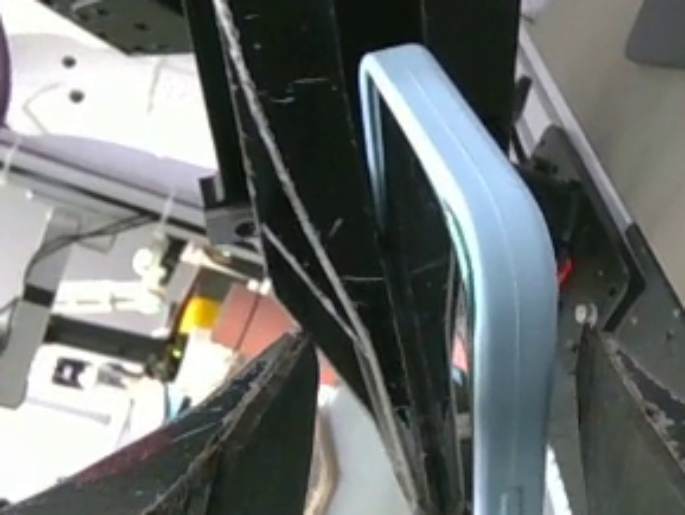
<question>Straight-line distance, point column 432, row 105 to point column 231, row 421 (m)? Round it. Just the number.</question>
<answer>0.06</answer>
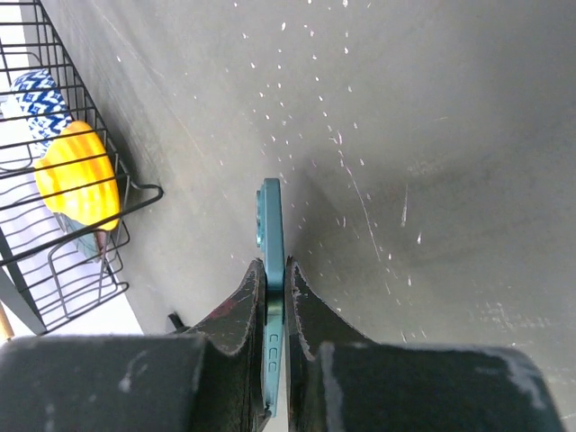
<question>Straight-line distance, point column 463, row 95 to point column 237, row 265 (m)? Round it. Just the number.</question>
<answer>0.21</answer>
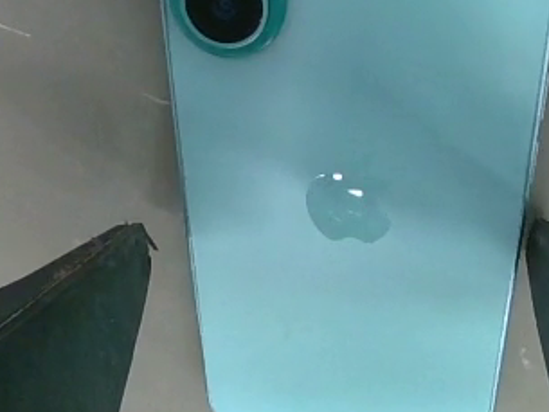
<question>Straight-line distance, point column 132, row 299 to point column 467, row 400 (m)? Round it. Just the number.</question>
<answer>0.08</answer>
